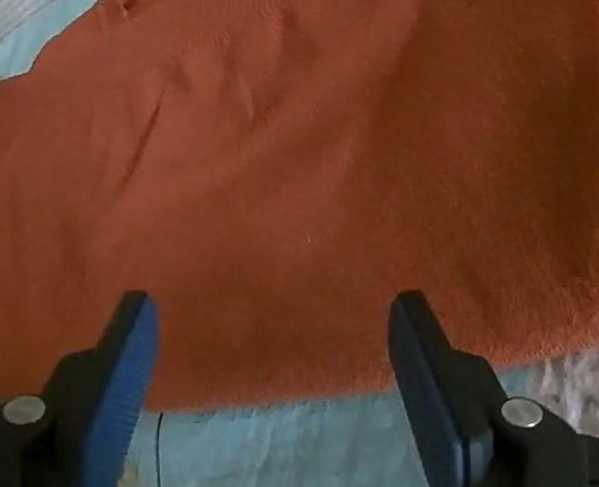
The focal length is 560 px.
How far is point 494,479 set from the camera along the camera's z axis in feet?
0.247

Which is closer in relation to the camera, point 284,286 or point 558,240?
point 558,240

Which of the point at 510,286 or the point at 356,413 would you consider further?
the point at 356,413

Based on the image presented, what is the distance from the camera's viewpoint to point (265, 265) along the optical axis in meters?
0.216

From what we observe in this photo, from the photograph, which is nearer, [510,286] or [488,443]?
[488,443]

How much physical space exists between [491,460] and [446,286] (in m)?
0.098

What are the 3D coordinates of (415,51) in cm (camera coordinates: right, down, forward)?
(4.5, -7.2, 20.4)

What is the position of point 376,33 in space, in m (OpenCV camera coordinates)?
(0.032, -0.083, 0.214)

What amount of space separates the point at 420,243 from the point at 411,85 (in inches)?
2.38

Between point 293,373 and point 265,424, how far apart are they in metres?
0.025

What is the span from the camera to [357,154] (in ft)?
0.682

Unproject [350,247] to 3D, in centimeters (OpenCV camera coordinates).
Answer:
(1.8, 0.2, 19.9)

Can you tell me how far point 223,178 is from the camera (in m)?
0.242

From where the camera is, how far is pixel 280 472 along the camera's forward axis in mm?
191

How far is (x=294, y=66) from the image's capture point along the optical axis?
0.767 feet

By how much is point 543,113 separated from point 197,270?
0.486ft

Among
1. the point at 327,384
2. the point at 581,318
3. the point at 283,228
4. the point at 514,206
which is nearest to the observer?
the point at 581,318

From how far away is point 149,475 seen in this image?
0.711 feet

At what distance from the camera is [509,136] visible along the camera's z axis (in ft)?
0.564

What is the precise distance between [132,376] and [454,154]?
0.427 ft

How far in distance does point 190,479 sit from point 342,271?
102mm

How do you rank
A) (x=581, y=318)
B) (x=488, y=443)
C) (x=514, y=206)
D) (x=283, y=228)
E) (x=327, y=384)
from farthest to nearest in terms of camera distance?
(x=283, y=228) → (x=327, y=384) → (x=514, y=206) → (x=581, y=318) → (x=488, y=443)

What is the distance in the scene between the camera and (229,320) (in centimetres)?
21.9
